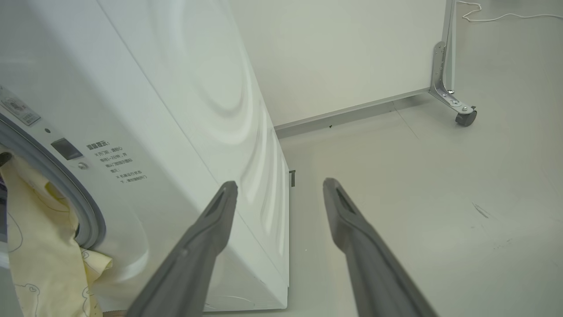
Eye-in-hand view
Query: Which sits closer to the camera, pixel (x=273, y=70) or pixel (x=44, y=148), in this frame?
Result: pixel (x=44, y=148)
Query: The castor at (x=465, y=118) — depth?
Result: ~67.0 centimetres
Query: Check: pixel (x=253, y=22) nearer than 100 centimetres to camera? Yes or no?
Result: yes
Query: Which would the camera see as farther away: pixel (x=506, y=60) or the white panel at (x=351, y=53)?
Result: pixel (x=506, y=60)
